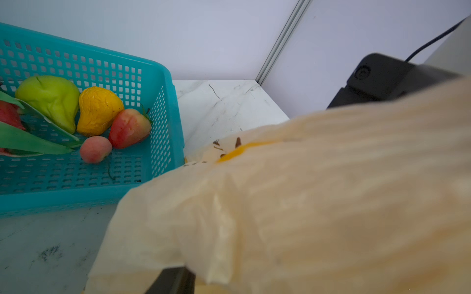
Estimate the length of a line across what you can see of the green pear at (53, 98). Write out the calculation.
True size ≈ 6.2 cm
Opposite edges: (43, 114), (66, 79)
Apparent size = √((66 − 43)² + (114 − 79)²) = 42 px
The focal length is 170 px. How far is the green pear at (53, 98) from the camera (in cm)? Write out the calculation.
Distance from the camera = focal length × true size / apparent size = 170 × 6.2 / 42 = 25.1 cm
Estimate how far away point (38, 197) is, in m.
0.144
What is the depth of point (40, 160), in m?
0.244
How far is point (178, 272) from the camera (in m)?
0.065
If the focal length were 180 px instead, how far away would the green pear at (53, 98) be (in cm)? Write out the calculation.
Distance from the camera = focal length × true size / apparent size = 180 × 6.2 / 42 = 26.6 cm
